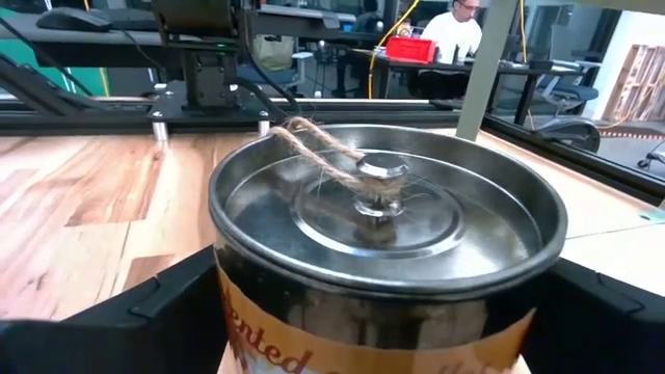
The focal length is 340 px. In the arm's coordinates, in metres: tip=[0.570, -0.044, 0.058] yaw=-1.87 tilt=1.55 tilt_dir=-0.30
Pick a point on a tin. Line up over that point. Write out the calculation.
Tin: pixel (375, 285)
Spot straight below the gripper: (359, 372)
Offset right in the picture ≈ -0.006 m, after correcting for the viewing angle (in raw pixels, the point is right of the landing spot)
Offset up in the picture ≈ -0.052 m, after correcting for the viewing angle (in raw pixels, the point is above the landing spot)
Picture right, in the arm's axes = (cos(yaw), sin(yaw)) = (cos(-1.87), sin(-1.87)) = (-0.295, -0.956)
Picture up, in the arm's axes = (-sin(yaw), cos(yaw)) = (0.956, -0.295)
Move = offset right · picture right + offset up · picture up = -0.006 · (-0.295, -0.956) + (-0.052) · (0.956, -0.295) = (-0.048, 0.021) m
New position = tip + move = (0.570, -0.044) + (-0.048, 0.021) = (0.522, -0.023) m
Length of the move = √((-0.048)² + 0.021²) = 0.052 m
Lined up before moving (within 0.02 m)? 0.052 ≥ 0.02, so no
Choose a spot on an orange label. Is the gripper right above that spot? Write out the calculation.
Orange label: pixel (275, 349)
Spot straight below the gripper: (359, 372)
Offset right in the picture ≈ -0.022 m
Offset up in the picture ≈ -0.047 m, after correcting for the viewing angle (in raw pixels, the point is above the landing spot)
Picture right, in the arm's axes = (cos(yaw), sin(yaw)) = (cos(-1.87), sin(-1.87)) = (-0.295, -0.956)
Picture up, in the arm's axes = (-sin(yaw), cos(yaw)) = (0.956, -0.295)
Move = offset right · picture right + offset up · picture up = -0.022 · (-0.295, -0.956) + (-0.047) · (0.956, -0.295) = (-0.038, 0.035) m
New position = tip + move = (0.570, -0.044) + (-0.038, 0.035) = (0.532, -0.009) m
Length of the move = √((-0.038)² + 0.035²) = 0.052 m
Lined up (within 0.02 m)? 0.052 ≥ 0.02, so no
